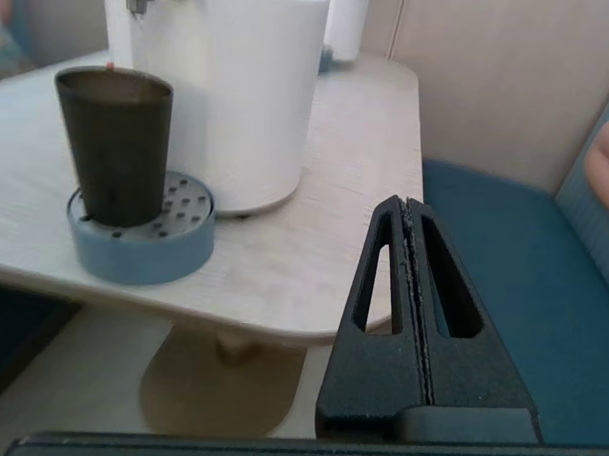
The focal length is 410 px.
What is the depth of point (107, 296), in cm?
34.7
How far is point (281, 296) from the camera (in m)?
0.38
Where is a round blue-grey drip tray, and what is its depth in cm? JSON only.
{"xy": [153, 252], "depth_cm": 34.2}
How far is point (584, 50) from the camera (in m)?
1.26
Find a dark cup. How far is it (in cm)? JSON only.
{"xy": [117, 100], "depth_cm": 31.1}
